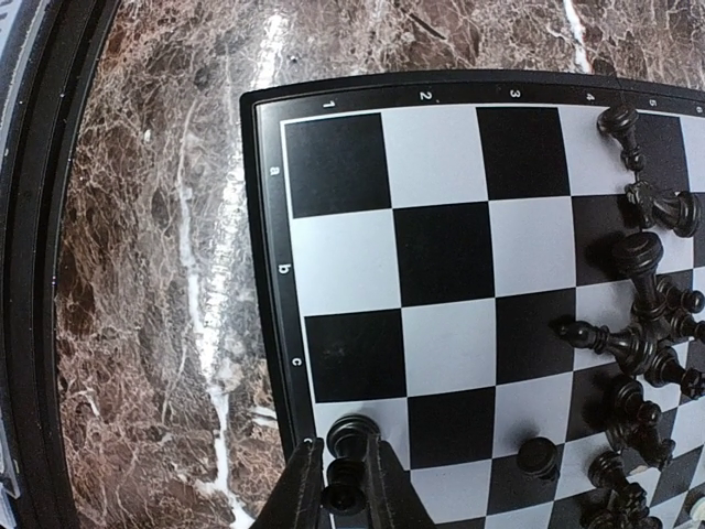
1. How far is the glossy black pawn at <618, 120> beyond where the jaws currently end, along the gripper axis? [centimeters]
4.5 centimeters
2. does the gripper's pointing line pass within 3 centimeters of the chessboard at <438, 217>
no
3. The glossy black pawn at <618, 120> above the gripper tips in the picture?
yes
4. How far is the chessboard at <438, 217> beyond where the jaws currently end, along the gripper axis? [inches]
1.9 inches
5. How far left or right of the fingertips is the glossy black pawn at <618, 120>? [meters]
right 0.091 meters
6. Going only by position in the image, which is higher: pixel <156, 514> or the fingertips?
the fingertips
